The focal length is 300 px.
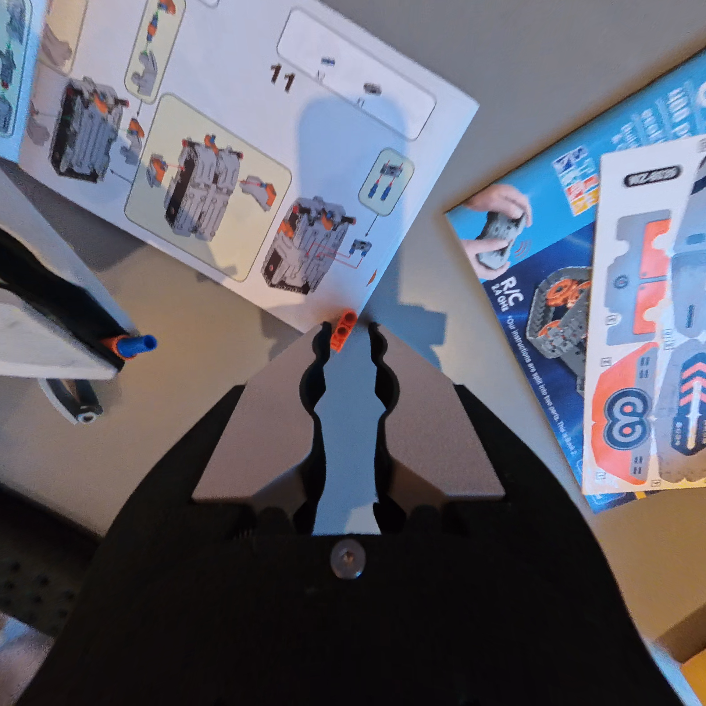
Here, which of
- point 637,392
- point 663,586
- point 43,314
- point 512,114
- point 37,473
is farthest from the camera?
point 37,473

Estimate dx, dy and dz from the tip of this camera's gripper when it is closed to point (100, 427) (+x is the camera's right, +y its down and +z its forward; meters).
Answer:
(-0.163, 0.062, 0.040)

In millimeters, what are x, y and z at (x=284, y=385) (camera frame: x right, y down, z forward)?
(-22, 10, 95)

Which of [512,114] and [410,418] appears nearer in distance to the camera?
[410,418]

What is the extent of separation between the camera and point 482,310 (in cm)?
14.9

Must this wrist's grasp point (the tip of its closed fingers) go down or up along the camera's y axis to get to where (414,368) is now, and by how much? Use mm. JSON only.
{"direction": "down", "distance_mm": 18}

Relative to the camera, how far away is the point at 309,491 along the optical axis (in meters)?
0.07

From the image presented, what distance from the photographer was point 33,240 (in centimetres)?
7.6

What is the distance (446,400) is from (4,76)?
0.24 metres

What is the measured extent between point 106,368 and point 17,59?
0.548 feet

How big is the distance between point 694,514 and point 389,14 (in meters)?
0.29

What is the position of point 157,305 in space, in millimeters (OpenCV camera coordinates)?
(-110, -26, 166)

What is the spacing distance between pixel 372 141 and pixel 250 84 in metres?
0.06

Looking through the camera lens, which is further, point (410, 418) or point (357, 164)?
point (357, 164)

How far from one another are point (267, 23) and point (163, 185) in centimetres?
8.2

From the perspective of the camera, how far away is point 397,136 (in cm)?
13.2

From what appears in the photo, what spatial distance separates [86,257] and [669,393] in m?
0.31

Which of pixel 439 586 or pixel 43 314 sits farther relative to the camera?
pixel 43 314

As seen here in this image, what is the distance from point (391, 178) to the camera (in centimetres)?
13.6

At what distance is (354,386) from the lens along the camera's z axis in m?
0.17

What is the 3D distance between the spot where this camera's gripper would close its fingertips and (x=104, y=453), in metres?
0.19

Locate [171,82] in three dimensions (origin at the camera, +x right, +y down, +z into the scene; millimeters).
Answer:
(-80, -120, 131)

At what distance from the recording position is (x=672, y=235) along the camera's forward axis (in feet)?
0.42

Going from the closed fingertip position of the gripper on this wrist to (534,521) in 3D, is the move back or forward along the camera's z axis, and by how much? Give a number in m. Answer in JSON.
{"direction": "back", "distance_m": 0.094}

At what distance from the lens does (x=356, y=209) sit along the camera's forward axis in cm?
14.1

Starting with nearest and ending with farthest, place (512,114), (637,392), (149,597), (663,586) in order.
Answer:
(149,597) → (512,114) → (637,392) → (663,586)

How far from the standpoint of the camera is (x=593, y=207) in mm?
128
